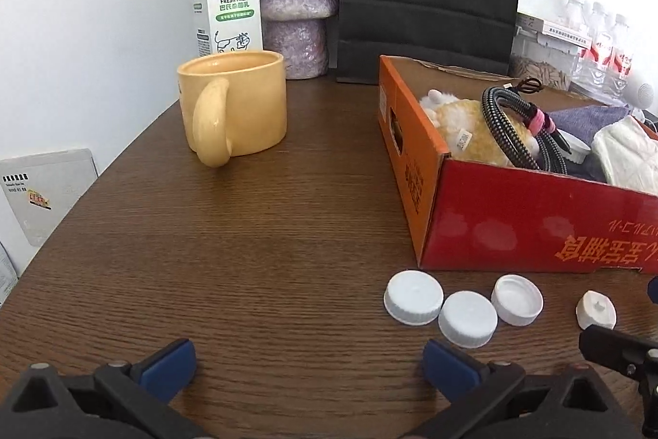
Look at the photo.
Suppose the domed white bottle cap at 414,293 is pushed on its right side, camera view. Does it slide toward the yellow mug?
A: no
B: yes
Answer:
B
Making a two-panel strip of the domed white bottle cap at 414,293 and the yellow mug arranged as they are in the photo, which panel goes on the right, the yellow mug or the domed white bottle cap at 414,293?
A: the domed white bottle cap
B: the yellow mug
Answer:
A
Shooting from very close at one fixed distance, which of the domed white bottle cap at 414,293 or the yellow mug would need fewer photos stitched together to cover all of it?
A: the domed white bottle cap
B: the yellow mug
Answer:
A
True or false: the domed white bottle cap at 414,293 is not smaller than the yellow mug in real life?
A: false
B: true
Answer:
A
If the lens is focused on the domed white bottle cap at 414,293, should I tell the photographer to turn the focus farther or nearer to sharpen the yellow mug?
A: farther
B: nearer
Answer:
A
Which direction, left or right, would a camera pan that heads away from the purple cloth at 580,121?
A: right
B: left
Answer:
B
